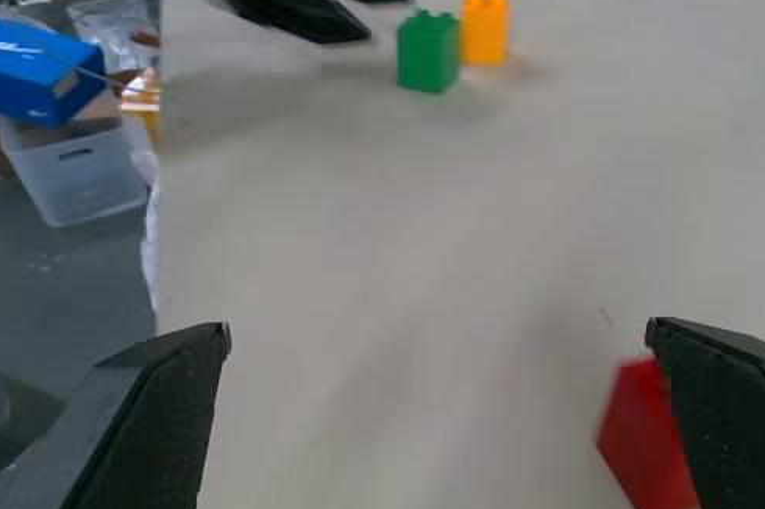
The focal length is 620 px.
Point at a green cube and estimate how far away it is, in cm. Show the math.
Position in the image: (426, 38)
Endpoints: (429, 13), (429, 91)
Span in pixels = 91 − 13 = 78 px
Actual span ≈ 4.5 cm
Distance from the camera = focal length × actual span ÷ span in pixels = 620 × 4.5 ÷ 78 = 35.8 cm
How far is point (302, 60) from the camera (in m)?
0.42
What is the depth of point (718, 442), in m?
0.08
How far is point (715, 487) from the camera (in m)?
0.08
